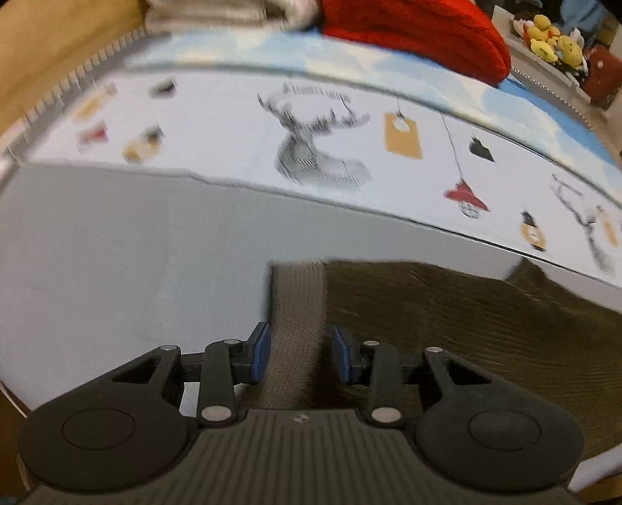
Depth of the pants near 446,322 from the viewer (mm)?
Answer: 232 millimeters.
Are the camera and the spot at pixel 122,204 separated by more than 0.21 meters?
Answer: Yes.
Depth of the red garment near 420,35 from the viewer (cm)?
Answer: 55.2 centimeters.
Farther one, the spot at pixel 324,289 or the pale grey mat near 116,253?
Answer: The pale grey mat near 116,253.
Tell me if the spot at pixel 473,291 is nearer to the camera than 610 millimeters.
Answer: Yes.
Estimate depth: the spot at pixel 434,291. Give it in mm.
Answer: 239 millimeters.
